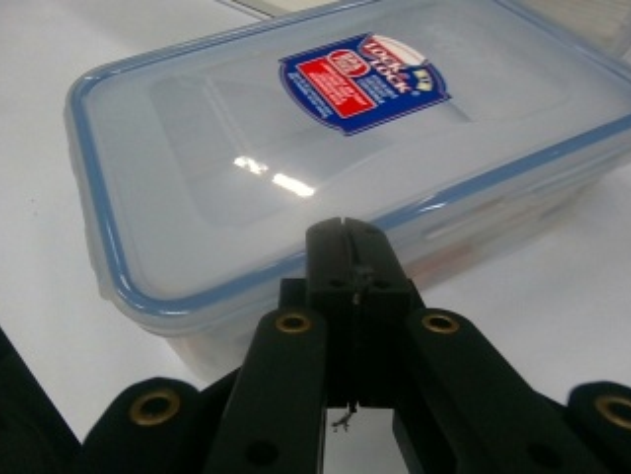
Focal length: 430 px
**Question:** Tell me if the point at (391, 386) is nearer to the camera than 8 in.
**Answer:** Yes.

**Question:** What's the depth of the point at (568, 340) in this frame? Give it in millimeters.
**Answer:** 173 mm.

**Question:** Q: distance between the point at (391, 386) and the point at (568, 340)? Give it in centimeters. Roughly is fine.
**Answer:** 13 cm.

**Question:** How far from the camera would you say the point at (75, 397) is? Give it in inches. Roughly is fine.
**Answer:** 6 in.

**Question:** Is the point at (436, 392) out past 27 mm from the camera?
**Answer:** Yes.

